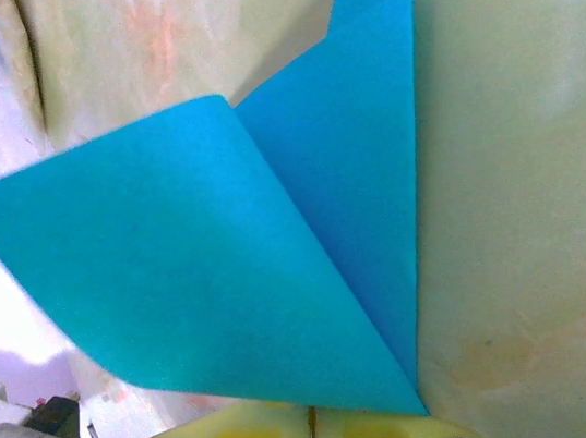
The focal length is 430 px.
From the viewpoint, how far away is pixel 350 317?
0.063 meters

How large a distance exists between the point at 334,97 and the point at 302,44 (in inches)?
0.51

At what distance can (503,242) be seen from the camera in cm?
5.2

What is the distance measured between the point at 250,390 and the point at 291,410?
1.0 cm

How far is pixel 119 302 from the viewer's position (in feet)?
0.202

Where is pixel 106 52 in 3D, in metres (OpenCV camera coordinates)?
(-0.058, -0.051, 0.134)

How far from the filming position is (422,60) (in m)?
0.053

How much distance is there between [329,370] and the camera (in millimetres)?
65

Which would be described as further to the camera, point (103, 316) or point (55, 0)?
point (55, 0)

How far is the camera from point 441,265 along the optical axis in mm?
60

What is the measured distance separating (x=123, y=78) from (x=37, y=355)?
0.680 meters

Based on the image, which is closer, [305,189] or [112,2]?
[305,189]

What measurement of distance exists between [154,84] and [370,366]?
9.0cm

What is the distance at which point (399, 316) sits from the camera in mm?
66

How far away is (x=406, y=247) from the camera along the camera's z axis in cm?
6.2

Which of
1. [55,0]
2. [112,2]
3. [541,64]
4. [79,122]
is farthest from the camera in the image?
[79,122]

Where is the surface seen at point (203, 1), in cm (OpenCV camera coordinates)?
(-1.8, -4.3, 8.5)

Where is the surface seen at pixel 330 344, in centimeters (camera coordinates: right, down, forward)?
(0.6, 1.9, 6.4)

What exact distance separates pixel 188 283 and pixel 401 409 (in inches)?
1.59

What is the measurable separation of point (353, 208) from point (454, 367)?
0.095 ft

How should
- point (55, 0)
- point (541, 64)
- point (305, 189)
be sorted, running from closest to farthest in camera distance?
point (541, 64)
point (305, 189)
point (55, 0)

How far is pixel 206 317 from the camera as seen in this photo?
6.2 centimetres

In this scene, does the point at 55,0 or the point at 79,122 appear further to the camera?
the point at 79,122
